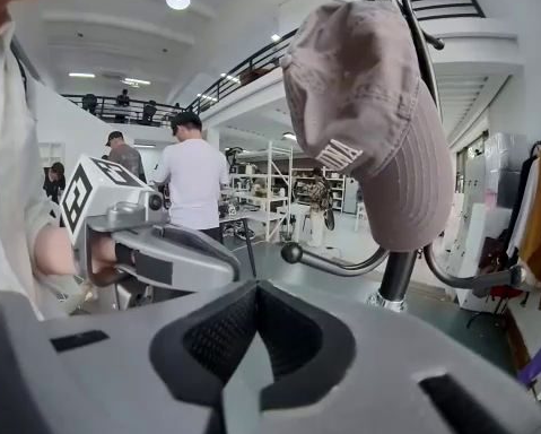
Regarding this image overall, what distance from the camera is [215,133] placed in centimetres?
380.5

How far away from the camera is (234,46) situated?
3.280 m

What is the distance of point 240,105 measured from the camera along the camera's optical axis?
282.4 cm

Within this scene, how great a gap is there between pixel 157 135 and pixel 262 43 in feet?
14.684

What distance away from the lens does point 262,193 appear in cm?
318.7

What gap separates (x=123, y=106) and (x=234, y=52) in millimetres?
4123

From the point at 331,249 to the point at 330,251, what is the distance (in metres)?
0.107

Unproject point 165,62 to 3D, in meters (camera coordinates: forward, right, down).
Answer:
(4.287, -4.019, -5.909)

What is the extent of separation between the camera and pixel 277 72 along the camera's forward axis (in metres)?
2.037

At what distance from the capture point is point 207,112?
3.518 metres

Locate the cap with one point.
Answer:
(374, 111)

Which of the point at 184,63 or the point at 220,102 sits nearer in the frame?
the point at 220,102

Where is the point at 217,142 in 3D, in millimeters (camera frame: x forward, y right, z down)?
(3902, -1332, -1858)

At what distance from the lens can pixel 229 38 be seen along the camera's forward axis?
297.3 centimetres

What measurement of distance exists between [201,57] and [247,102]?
365.1 cm

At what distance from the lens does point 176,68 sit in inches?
187.26
